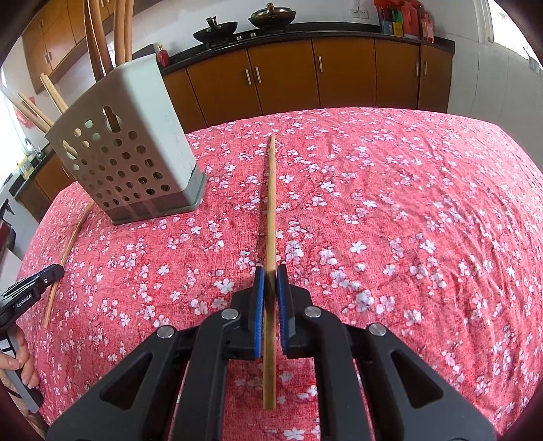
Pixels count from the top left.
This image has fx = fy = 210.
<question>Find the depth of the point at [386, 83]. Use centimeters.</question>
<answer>Its depth is about 103.9 cm.</answer>
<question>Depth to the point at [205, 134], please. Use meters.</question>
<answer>Close to 0.300 m.</answer>
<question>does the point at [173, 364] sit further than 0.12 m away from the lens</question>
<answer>no</answer>
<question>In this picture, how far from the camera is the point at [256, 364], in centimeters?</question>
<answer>I'd say 9.7 cm.</answer>
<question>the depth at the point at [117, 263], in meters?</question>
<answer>I'd estimate 0.162 m.</answer>
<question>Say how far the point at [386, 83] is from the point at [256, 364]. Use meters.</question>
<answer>Looks like 1.588 m.</answer>
